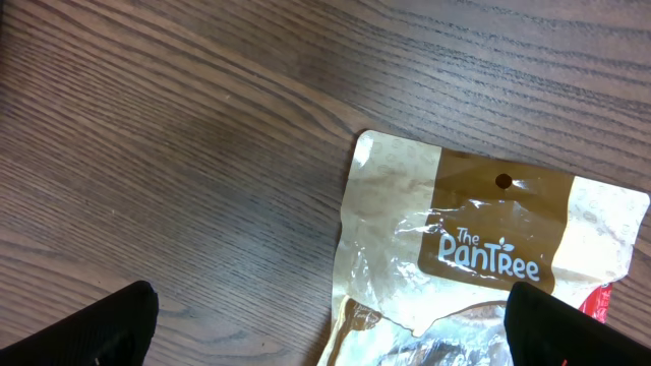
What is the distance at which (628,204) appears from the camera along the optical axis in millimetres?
173

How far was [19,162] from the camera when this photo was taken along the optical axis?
0.658 ft

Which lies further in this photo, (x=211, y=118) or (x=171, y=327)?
(x=171, y=327)

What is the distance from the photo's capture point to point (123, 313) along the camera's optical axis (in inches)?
2.99

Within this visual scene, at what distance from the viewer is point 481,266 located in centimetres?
17.3

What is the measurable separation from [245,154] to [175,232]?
6.9 centimetres

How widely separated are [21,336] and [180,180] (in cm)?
17.6

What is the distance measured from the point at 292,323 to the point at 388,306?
0.067 metres

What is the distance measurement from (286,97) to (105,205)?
0.437 ft

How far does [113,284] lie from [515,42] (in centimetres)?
28.1

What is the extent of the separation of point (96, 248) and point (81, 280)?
28mm

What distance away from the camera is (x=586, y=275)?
177 mm

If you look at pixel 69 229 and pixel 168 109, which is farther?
pixel 69 229

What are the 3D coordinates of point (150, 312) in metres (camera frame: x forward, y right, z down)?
(0.088, -0.048, 0.035)

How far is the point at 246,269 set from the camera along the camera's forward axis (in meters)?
0.209

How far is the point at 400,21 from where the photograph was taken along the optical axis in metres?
0.168

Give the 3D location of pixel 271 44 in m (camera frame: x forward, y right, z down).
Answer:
(0.175, -0.030, -0.074)

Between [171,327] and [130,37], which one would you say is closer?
[130,37]

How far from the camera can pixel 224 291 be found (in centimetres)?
21.5

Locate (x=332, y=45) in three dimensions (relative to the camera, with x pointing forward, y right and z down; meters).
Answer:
(0.173, 0.003, -0.073)

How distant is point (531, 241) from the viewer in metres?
0.171
